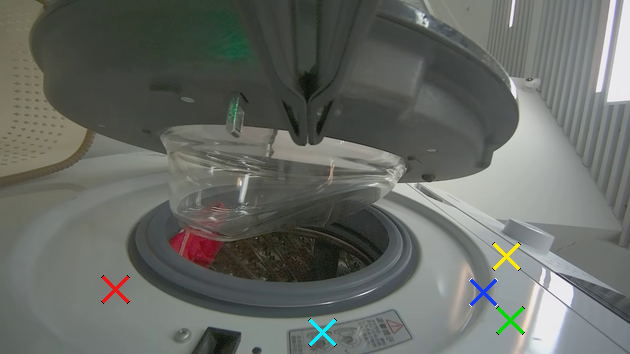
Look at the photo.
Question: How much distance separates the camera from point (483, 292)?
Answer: 7.3 inches

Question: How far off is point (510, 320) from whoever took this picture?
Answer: 5.8 inches

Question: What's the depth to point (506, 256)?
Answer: 9.4 inches

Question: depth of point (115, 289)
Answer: 6.0 inches

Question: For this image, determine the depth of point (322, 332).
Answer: 5.7 inches

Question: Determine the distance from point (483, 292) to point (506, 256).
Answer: 3.3 inches

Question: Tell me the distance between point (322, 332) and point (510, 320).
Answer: 4.7 inches

